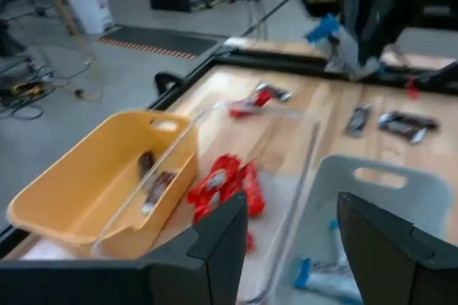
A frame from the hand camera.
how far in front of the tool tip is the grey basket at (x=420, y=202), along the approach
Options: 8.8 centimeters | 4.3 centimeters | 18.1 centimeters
18.1 centimeters
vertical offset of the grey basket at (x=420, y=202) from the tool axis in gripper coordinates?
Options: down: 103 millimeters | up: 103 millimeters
down: 103 millimeters
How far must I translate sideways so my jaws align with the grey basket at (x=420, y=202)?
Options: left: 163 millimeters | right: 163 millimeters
right: 163 millimeters
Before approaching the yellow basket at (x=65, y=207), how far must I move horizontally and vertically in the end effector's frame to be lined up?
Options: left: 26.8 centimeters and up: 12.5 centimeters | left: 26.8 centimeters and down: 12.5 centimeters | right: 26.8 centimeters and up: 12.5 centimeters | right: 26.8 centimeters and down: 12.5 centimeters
left: 26.8 centimeters and down: 12.5 centimeters
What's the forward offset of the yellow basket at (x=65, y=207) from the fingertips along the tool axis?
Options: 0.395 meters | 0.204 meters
0.204 meters
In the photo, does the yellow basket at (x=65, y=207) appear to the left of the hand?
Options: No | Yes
Yes
